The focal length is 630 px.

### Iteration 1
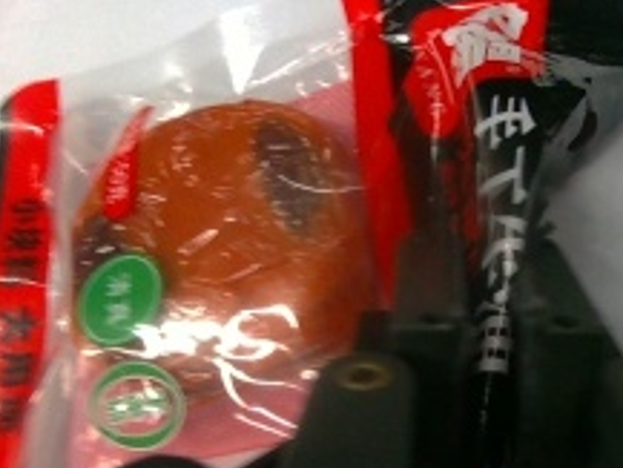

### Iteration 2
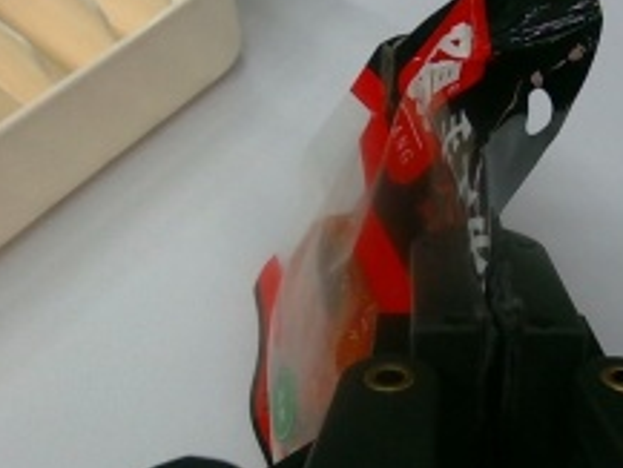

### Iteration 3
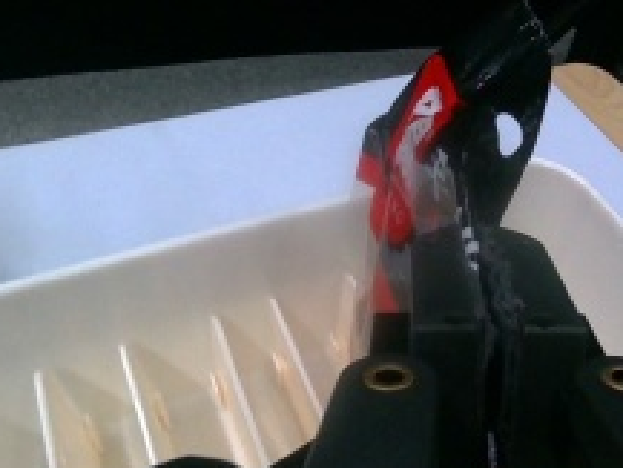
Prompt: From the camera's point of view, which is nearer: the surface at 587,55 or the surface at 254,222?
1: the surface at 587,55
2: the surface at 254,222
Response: 2

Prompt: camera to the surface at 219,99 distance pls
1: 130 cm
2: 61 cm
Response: 1

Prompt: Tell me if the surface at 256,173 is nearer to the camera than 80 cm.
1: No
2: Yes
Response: 2

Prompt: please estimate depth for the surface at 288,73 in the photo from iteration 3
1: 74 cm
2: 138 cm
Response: 2

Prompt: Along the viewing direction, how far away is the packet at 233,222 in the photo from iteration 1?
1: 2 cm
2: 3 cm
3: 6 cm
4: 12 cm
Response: 4

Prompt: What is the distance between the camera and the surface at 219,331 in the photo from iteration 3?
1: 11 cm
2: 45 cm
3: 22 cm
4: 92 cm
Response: 3

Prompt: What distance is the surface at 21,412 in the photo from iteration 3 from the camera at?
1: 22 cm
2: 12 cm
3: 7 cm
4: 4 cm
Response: 1

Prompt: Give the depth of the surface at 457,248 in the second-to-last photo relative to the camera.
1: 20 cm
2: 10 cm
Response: 2

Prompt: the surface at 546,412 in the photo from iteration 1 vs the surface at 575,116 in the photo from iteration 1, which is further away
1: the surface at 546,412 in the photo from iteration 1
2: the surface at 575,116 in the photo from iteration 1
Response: 2

